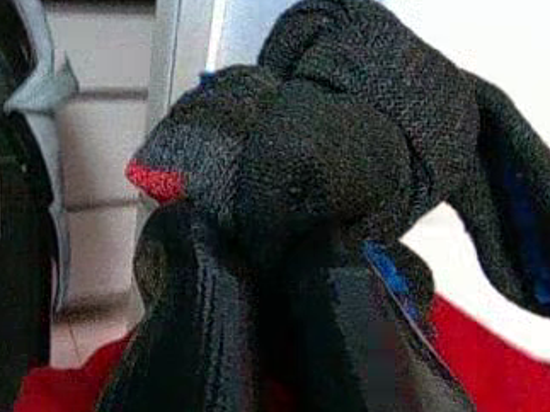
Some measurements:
<question>I'd like the distance from the camera to the black knit garment at 358,145. [metres]</question>
<answer>0.093</answer>
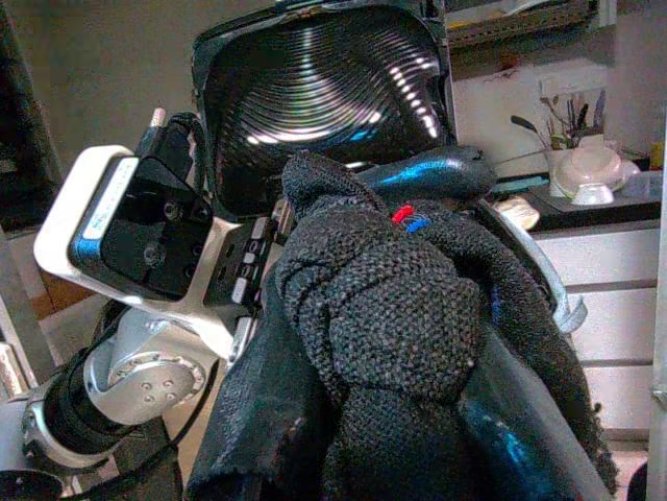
<question>I'd like the distance from the camera to the cloth at 365,299. [metres]</question>
<answer>0.060</answer>
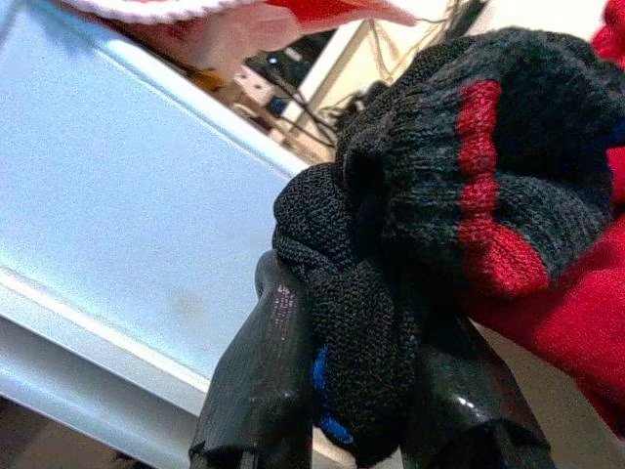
<question>I'd like the distance from the camera to the dark knitted cuff at 439,225. [metres]</question>
<answer>0.058</answer>
